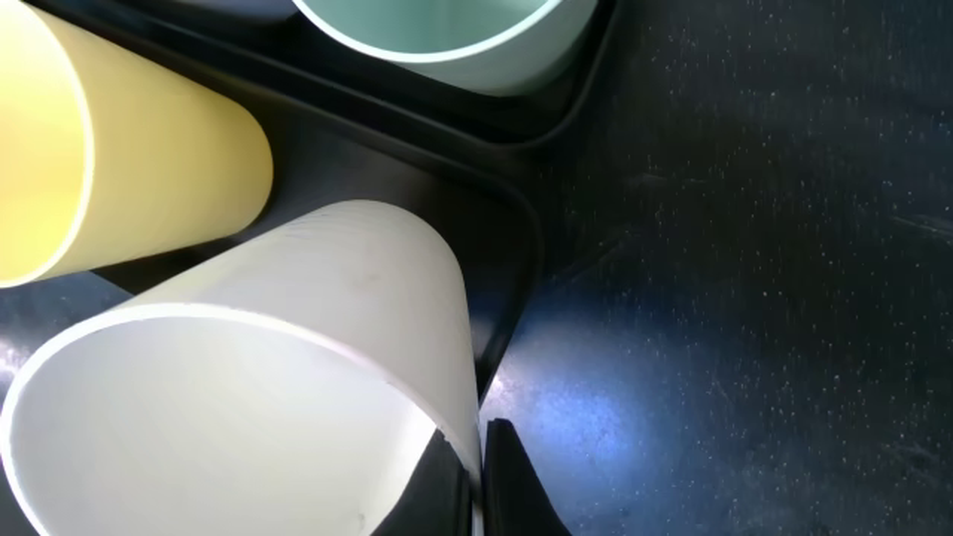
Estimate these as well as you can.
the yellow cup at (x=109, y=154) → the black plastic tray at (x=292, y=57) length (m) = 0.085
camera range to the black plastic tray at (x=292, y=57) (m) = 0.178
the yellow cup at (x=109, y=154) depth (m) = 0.112
